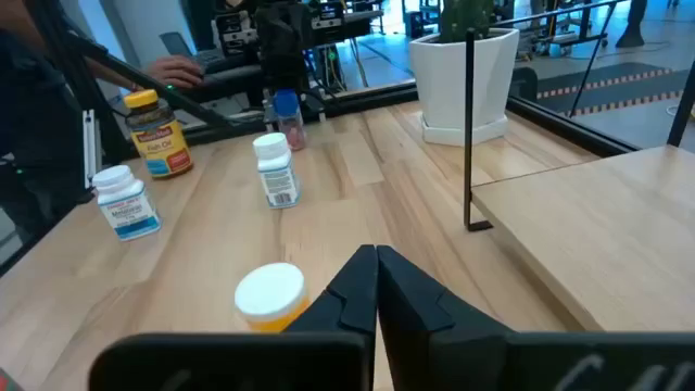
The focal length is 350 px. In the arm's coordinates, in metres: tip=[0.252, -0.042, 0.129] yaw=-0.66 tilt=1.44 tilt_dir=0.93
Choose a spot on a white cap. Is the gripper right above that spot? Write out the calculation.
White cap: pixel (272, 292)
Where the gripper would land: below the picture
Gap right in the picture ≈ -0.067 m
Gap up in the picture ≈ 0.075 m
Picture right, in the arm's axes = (cos(yaw), sin(yaw)) = (cos(-0.66), sin(-0.66)) = (0.790, -0.613)
Picture up, in the arm's axes = (-sin(yaw), cos(yaw)) = (0.613, 0.790)
Move = gap right * picture right + gap up * picture up = -0.067 * (0.790, -0.613) + 0.075 * (0.613, 0.790) = (-0.007, 0.100) m
Target = tip + move = (0.252, -0.042) + (-0.007, 0.100) = (0.245, 0.058) m
Length of the move = sqrt((-0.007)^2 + 0.100^2) = 0.100 m
Lined up (within 0.02 m)? 0.100 >= 0.02, so no
